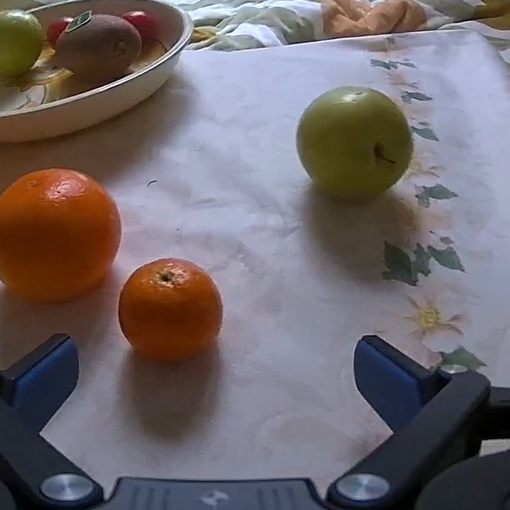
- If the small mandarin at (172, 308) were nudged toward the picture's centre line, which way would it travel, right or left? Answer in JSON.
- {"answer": "right"}
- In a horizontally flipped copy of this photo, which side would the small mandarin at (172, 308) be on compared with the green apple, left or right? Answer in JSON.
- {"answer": "right"}
